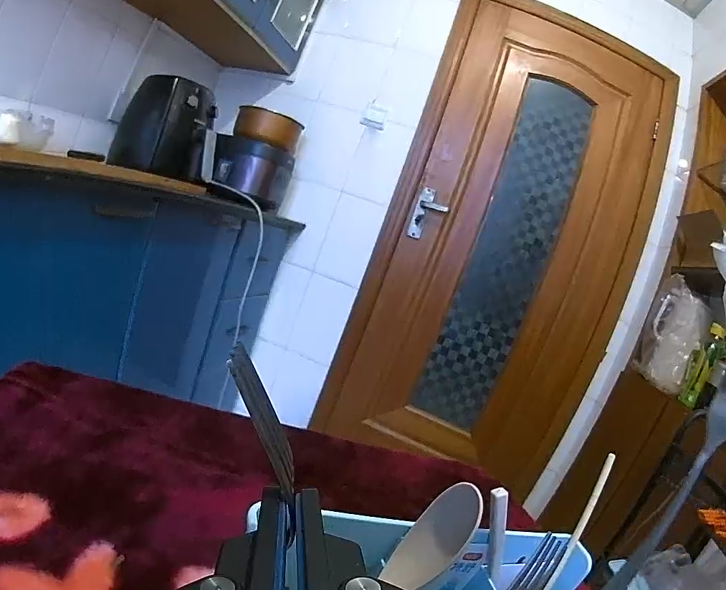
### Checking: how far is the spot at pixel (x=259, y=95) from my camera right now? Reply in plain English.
Its depth is about 1.53 meters.

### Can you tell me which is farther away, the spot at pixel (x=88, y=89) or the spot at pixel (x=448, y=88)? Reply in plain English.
The spot at pixel (x=448, y=88) sits farther back.

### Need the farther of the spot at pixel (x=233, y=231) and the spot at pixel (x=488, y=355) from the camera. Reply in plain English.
The more distant is the spot at pixel (x=488, y=355).

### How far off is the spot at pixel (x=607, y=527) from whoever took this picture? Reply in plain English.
Roughly 0.92 meters from the viewpoint.

